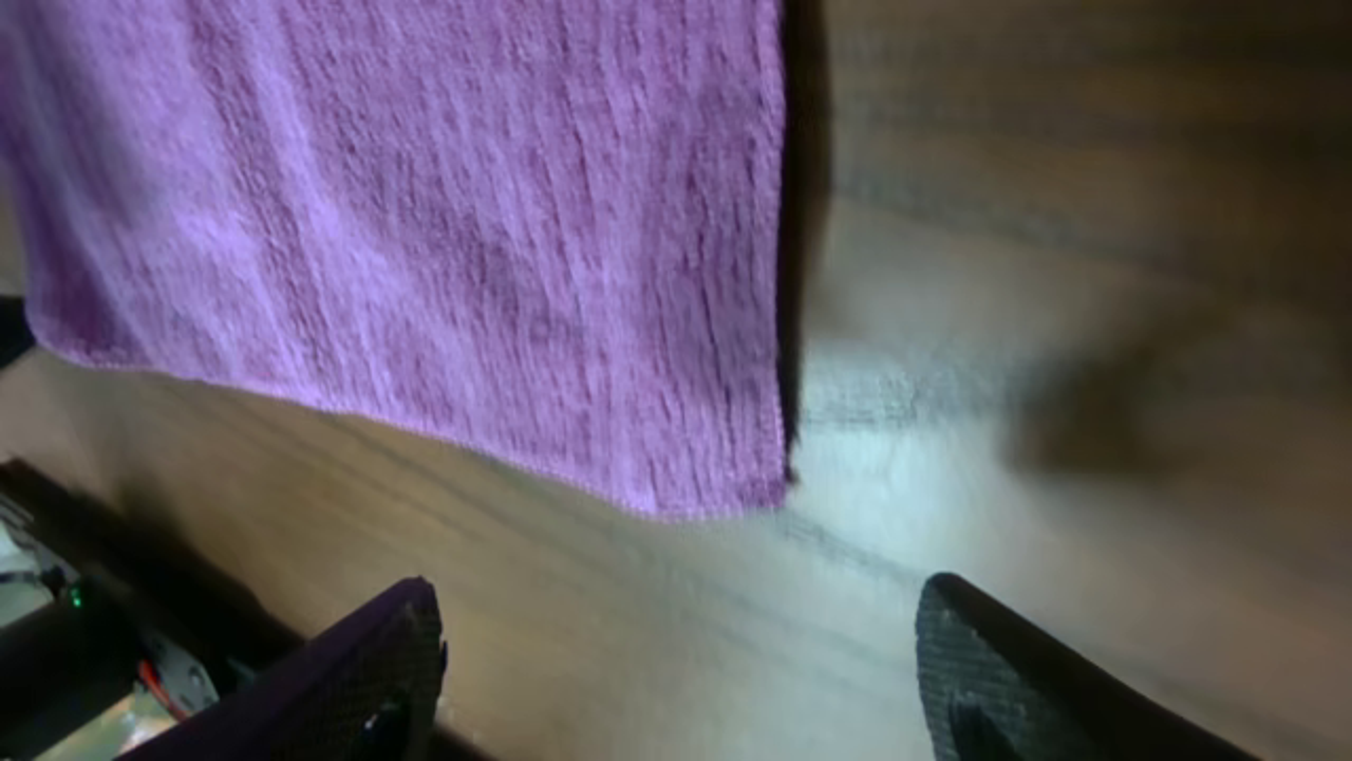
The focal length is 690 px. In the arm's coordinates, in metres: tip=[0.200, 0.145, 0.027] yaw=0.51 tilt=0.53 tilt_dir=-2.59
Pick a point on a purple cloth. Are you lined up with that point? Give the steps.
Purple cloth: pixel (402, 212)
Going straight down, the gripper lands at: (781, 484)
Offset right in the picture ≈ -0.089 m
Offset up in the picture ≈ 0.040 m
Picture right, in the arm's axes = (cos(yaw), sin(yaw)) = (cos(0.51), sin(0.51)) = (0.873, 0.488)
Picture up, in the arm's axes = (-sin(yaw), cos(yaw)) = (-0.488, 0.873)
Move = offset right · picture right + offset up · picture up = -0.089 · (0.873, 0.488) + 0.040 · (-0.488, 0.873) = (-0.097, -0.009) m
New position = tip + move = (0.200, 0.145) + (-0.097, -0.009) = (0.103, 0.136) m
Distance to move = √((-0.097)² + (-0.009)²) = 0.097 m
Lined up (within 0.02 m)? 0.097 ≥ 0.02, so no
